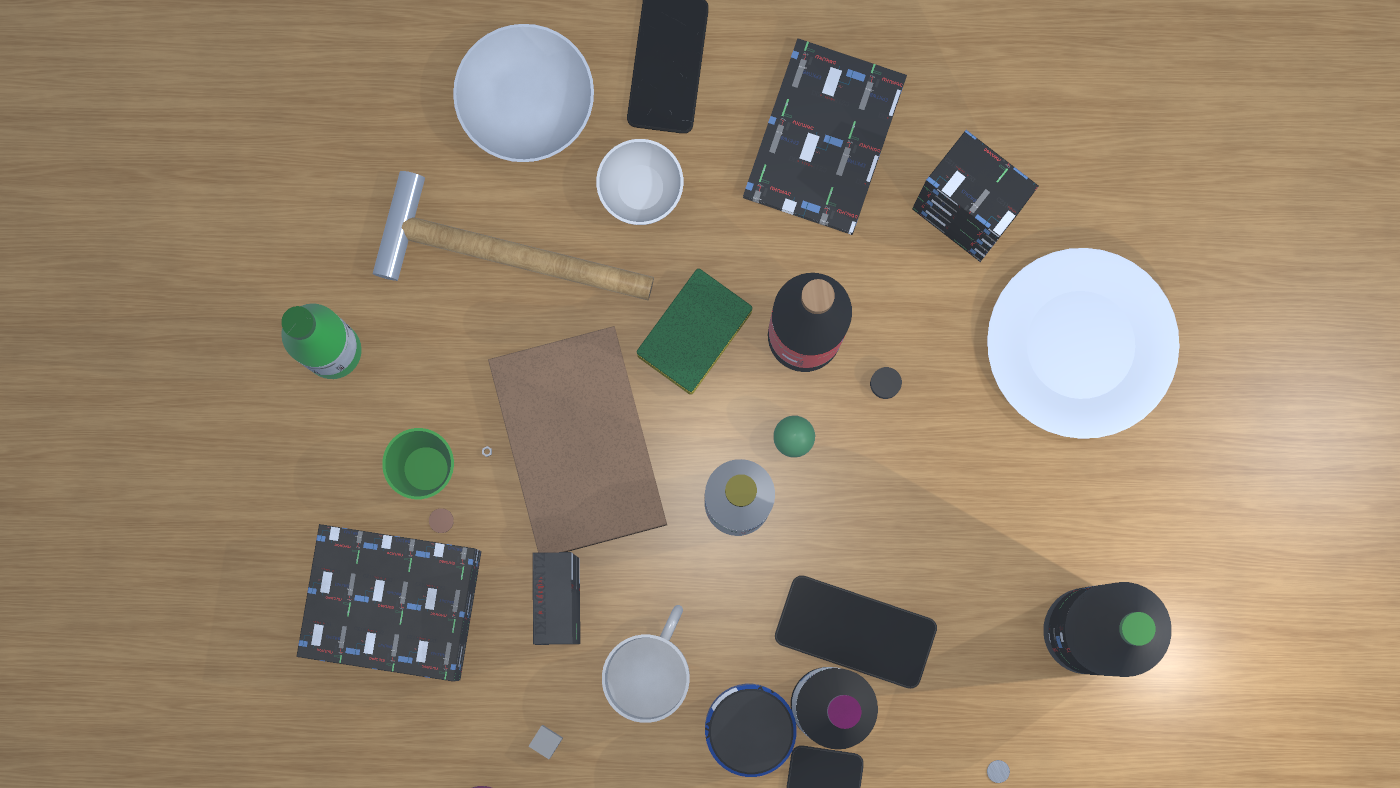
Tell me the distance between the book at (x=824, y=136) and the plate at (x=1083, y=343).
a) 23cm
b) 51cm
c) 15cm
d) 34cm
d) 34cm
Calculate the distance from the spot at pixel (x=1170, y=627) to the bottle at (x=739, y=497).
a) 86cm
b) 20cm
c) 179cm
d) 42cm
d) 42cm
Say whether the spot at pixel (x=1170, y=627) is located less than 300cm from the camera that shot this.
a) No
b) Yes
b) Yes
How far does the bottle at (x=739, y=497) lie from the point of view of this shot?
a) 124cm
b) 240cm
b) 240cm
What's the depth of the spot at pixel (x=1072, y=590) in this frame?
a) 258cm
b) 556cm
a) 258cm
Quick one: depth of the plate at (x=1083, y=343)?
a) 124cm
b) 262cm
b) 262cm
What's the as-the-crow-flies distance from the spot at pixel (x=1072, y=590) to the spot at pixel (x=683, y=108)?
a) 37cm
b) 64cm
c) 21cm
d) 110cm
b) 64cm
The book at (x=824, y=136) — depth?
a) 932cm
b) 402cm
c) 264cm
d) 612cm
c) 264cm
